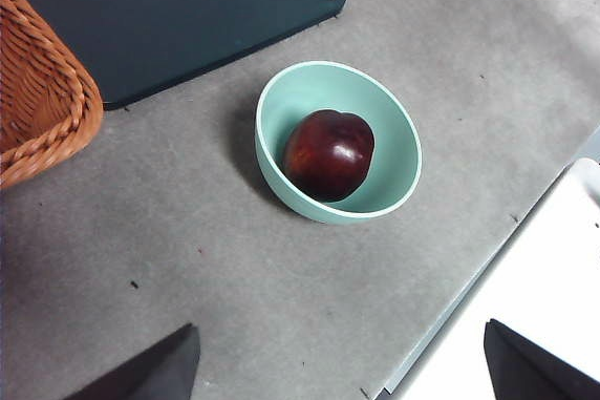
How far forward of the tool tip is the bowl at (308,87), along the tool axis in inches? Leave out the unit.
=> 10.2
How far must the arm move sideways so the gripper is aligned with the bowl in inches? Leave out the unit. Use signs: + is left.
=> 1.0
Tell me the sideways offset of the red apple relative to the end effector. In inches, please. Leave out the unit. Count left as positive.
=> 0.4
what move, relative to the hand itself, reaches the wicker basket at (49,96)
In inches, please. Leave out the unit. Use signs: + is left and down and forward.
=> [6.3, -1.7, 6.3]
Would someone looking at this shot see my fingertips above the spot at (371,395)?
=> yes
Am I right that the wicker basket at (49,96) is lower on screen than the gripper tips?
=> no
